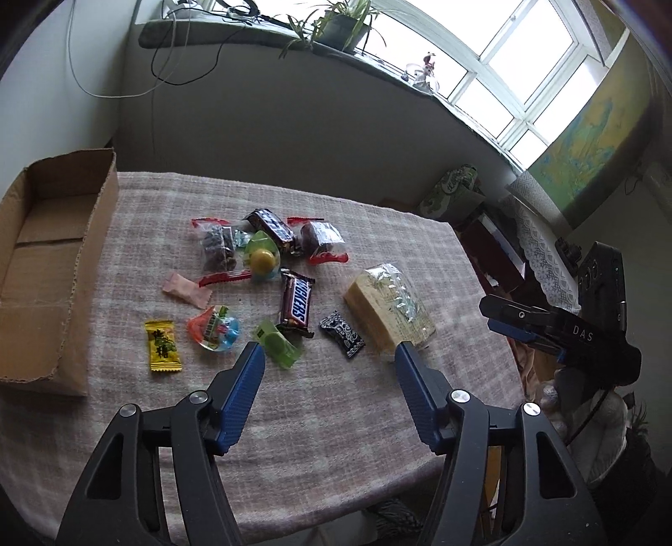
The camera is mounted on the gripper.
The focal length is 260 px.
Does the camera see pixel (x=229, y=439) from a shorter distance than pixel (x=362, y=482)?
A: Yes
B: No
A: Yes

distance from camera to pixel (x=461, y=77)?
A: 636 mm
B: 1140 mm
B: 1140 mm

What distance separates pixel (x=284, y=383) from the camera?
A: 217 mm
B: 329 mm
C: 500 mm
A: 217 mm

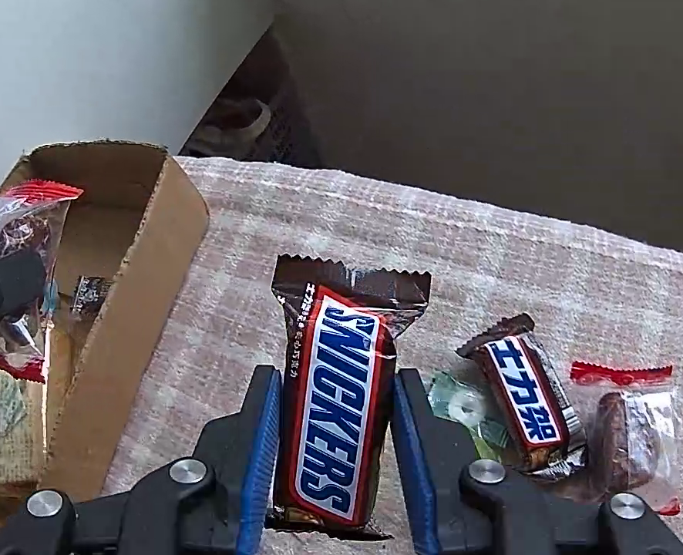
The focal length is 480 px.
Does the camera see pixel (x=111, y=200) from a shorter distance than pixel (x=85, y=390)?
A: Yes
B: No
B: No

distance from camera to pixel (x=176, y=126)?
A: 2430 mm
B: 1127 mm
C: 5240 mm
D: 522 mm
D: 522 mm

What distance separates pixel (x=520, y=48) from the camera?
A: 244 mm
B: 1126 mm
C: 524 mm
C: 524 mm

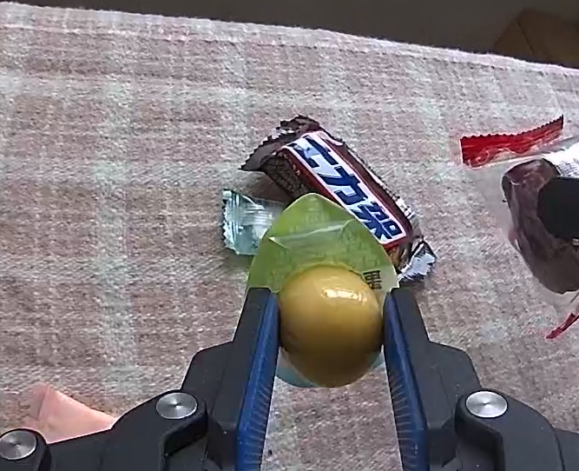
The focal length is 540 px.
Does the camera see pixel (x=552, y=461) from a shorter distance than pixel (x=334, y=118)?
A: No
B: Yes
B: Yes

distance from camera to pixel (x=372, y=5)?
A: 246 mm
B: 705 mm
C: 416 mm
B: 705 mm

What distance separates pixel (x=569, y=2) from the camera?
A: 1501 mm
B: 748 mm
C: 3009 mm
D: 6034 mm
B: 748 mm

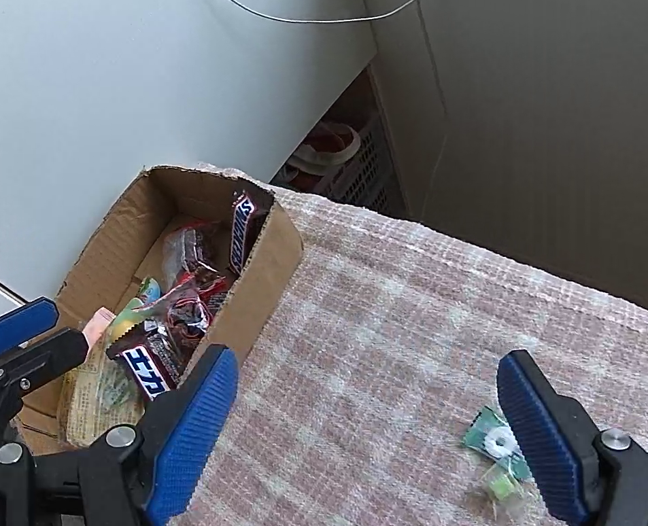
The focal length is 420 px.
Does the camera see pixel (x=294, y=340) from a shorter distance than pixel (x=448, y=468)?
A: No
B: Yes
A: No

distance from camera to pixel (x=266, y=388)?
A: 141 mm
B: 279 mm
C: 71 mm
B: 279 mm

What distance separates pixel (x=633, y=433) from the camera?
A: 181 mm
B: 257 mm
A: 181 mm

